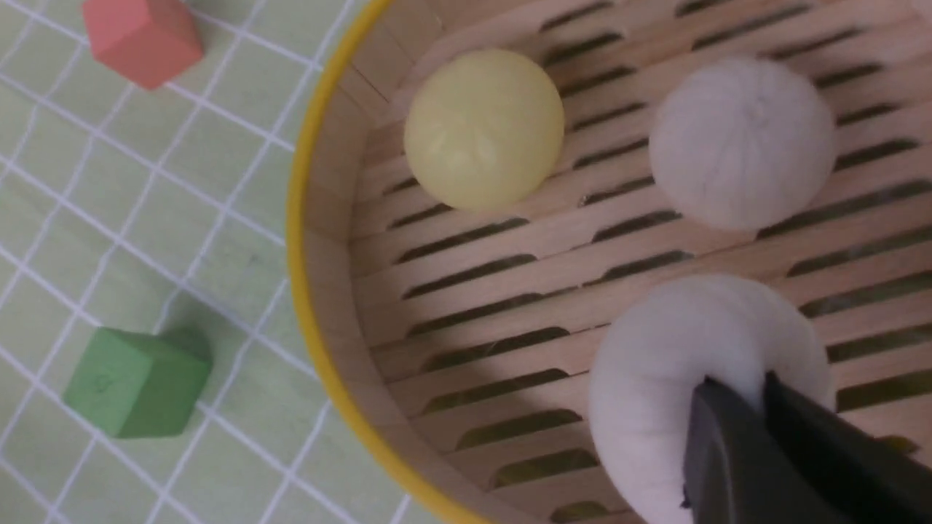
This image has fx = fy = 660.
Does a 99 millimetres opening suffice to grasp the yellow bun across its width?
Yes
Give me the range from the camera to the yellow bun. Give it in mm.
210 millimetres
